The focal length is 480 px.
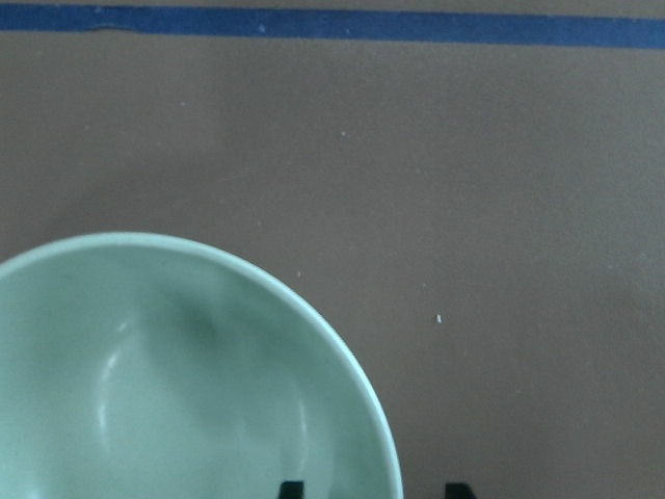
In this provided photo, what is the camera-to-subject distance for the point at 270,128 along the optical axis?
0.553ft

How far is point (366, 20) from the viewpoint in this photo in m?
0.165

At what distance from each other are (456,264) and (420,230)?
0.68 inches

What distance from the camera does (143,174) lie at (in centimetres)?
17.2

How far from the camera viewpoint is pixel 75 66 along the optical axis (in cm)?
17.2

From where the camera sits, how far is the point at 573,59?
162mm

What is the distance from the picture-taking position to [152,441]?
6.51 inches

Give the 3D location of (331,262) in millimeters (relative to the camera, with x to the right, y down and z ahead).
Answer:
(-1, 5, 169)

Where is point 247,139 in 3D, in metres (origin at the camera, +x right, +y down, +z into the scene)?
(-0.030, -0.038, 0.169)

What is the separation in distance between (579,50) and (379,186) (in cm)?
8.1

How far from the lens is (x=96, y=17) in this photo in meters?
0.171

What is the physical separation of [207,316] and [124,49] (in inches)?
3.92

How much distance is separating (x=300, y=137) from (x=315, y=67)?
0.082ft

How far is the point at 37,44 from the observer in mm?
173

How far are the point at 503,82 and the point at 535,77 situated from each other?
11mm

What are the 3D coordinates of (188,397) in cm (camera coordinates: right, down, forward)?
(-5.0, 5.1, 16.5)

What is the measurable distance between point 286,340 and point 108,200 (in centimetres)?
8.2

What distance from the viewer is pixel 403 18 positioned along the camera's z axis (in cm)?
16.4
